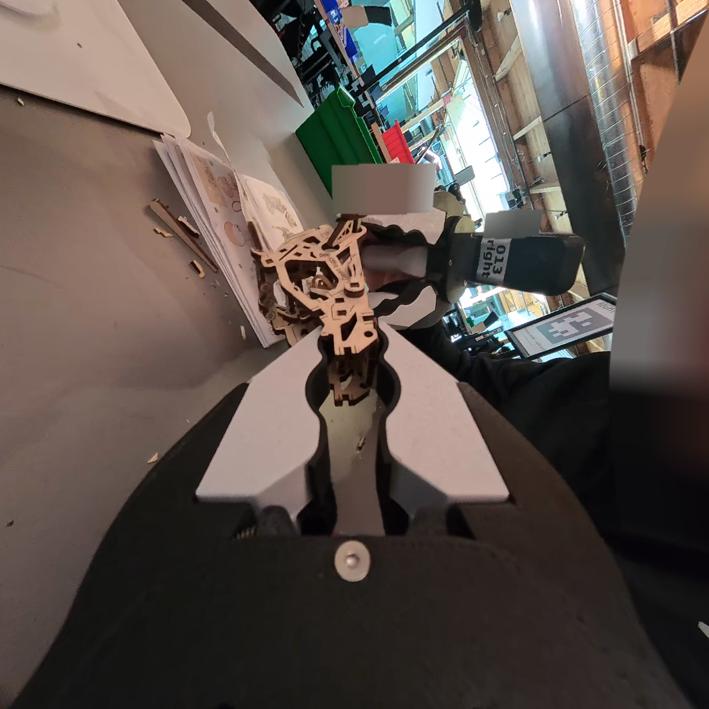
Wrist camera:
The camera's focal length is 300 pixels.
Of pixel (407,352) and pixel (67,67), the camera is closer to pixel (407,352).
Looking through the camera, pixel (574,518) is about 59 mm away.
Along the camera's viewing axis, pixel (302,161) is 506 mm out.
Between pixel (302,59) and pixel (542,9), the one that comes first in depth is pixel (542,9).
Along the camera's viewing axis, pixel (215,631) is 42 mm out.
